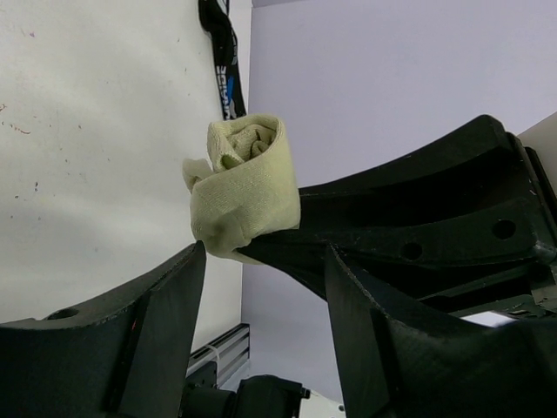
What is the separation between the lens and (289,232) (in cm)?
15.5

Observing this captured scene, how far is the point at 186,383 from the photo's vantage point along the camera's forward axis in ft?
1.392

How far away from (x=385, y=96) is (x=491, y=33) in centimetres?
22.8

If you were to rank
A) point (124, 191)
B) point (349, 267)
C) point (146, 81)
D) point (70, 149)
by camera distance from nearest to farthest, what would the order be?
point (349, 267)
point (70, 149)
point (124, 191)
point (146, 81)

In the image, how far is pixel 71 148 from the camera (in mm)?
263

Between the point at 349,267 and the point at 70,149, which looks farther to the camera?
the point at 70,149

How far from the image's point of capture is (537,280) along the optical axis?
0.122 meters

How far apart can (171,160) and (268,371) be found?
48.5 centimetres

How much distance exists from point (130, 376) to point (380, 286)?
0.068 m

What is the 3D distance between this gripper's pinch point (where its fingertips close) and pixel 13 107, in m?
0.197

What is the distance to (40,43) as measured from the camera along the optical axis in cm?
23.6

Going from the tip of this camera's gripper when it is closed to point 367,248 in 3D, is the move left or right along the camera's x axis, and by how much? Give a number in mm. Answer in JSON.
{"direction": "right", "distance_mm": 44}

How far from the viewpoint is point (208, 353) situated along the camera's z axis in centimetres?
50.4

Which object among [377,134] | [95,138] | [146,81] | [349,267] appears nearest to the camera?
[349,267]

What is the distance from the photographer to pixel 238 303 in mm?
655

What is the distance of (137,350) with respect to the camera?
0.079 m

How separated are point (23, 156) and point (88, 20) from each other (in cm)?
13.4

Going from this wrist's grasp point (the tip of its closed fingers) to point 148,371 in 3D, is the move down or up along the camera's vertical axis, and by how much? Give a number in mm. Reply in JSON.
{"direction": "down", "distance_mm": 23}

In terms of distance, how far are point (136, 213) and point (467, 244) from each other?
0.304 meters

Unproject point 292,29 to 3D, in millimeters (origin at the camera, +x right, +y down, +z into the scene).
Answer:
(35, -403, 750)

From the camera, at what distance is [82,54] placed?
0.272m

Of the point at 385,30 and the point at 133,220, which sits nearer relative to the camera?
the point at 133,220

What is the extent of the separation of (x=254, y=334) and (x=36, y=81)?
0.592m

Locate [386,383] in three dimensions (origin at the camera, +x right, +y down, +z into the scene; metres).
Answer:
(0.021, 0.033, 0.065)

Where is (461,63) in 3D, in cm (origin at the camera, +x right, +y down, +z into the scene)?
(35.9, -28.8, 65.6)

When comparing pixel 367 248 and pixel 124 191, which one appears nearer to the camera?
pixel 367 248

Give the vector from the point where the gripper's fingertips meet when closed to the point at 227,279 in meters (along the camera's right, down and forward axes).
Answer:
(-0.081, 0.101, 0.446)
